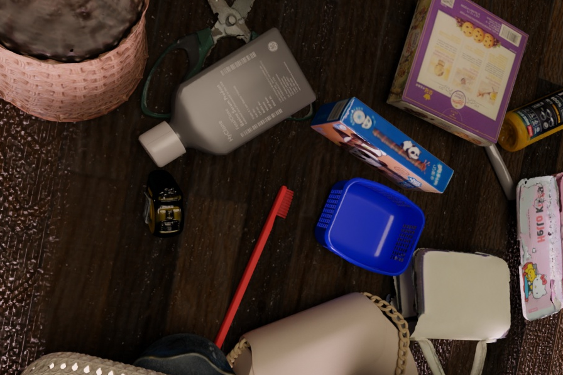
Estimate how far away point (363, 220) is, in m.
0.649
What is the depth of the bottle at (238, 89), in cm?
58.6
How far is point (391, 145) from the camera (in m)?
0.644
